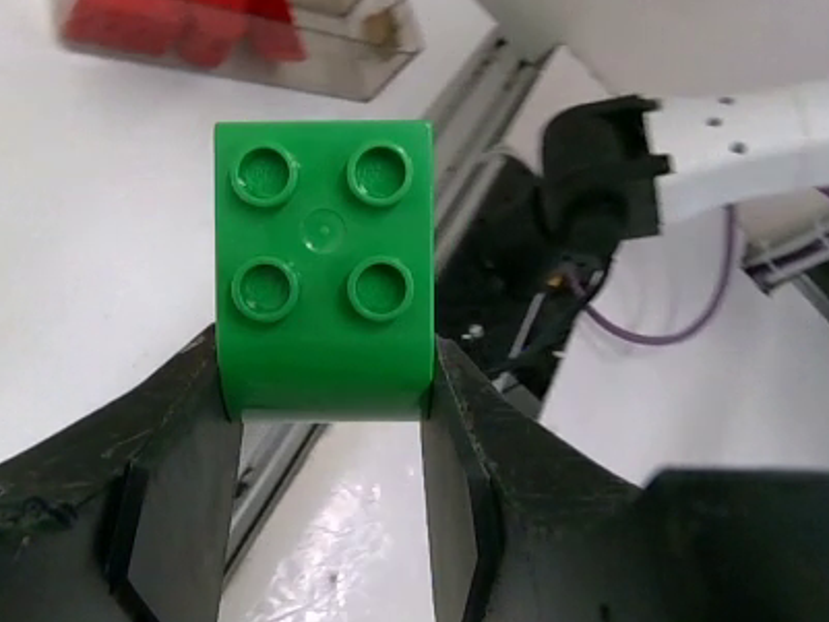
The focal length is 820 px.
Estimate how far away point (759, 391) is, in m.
0.722
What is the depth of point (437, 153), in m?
0.643
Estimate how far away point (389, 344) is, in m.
0.119
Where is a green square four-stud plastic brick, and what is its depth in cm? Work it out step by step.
Pixel: (325, 201)
Opposite edges: (325, 122), (325, 412)
Apparent size = 412 - 122 = 290 px
True size ~ 4.3 cm
Distance from the camera = focal length * true size / apparent size = 820 * 4.3 / 290 = 12.2 cm
